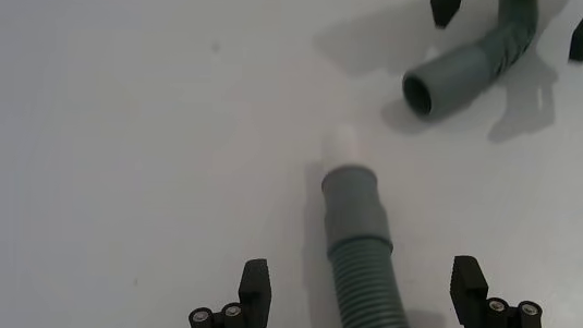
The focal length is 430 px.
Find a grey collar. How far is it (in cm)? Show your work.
Pixel: (352, 194)
Edges: (324, 212), (382, 208)
Span in the image = √((382 − 324)² + (212 − 208)²) = 58 px
Real span ≈ 2.6 cm
Distance from the camera = focal length × real span / span in the image = 430 × 2.6 / 58 = 19.3 cm
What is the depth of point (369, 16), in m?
0.30
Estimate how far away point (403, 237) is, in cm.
21.5
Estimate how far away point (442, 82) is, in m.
0.23
